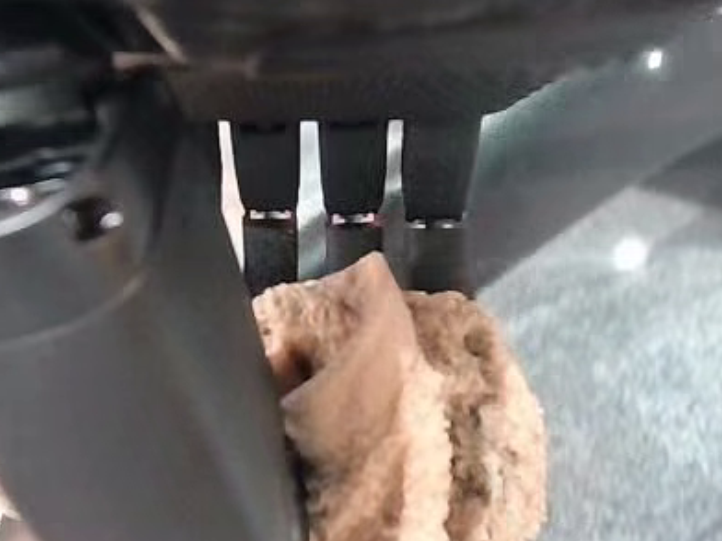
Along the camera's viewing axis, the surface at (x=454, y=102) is 8 centimetres out.
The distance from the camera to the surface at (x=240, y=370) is 7 centimetres.
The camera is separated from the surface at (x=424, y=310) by 11 centimetres.
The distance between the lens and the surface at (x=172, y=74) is 7 centimetres.
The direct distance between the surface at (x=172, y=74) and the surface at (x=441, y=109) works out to 4 centimetres.
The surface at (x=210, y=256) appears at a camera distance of 7 centimetres.
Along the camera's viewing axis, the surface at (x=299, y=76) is 7 centimetres out.
